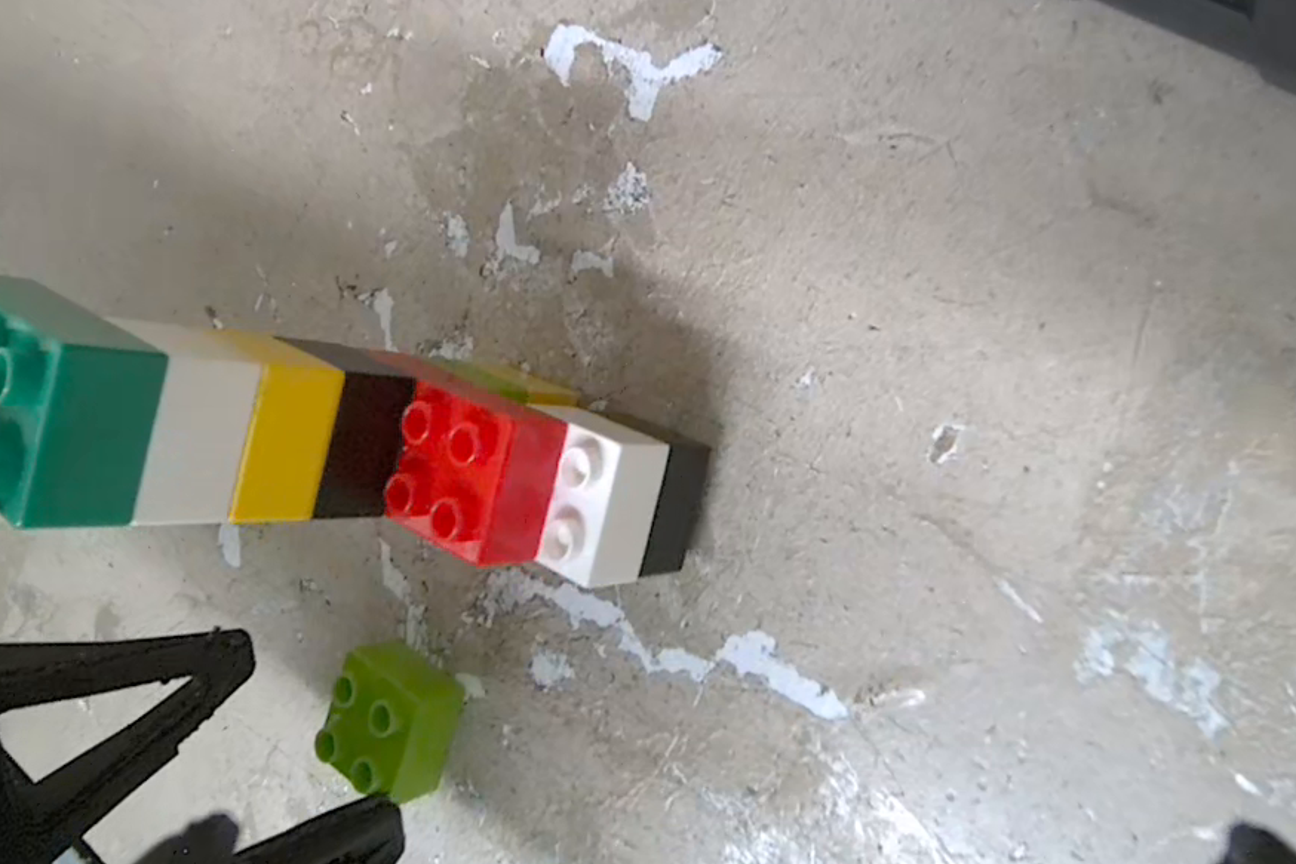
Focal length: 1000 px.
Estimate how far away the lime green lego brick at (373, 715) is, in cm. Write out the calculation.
Physical size ≈ 3.6 cm
Edge pixels: (331, 702), (451, 741)
Apparent size = √((451 − 331)² + (741 − 702)²) = 126 px
Distance from the camera = focal length × physical size / apparent size = 1000 × 3.6 / 126 = 28.6 cm
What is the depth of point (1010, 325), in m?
0.23
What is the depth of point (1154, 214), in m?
0.22
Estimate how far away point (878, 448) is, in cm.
24.4
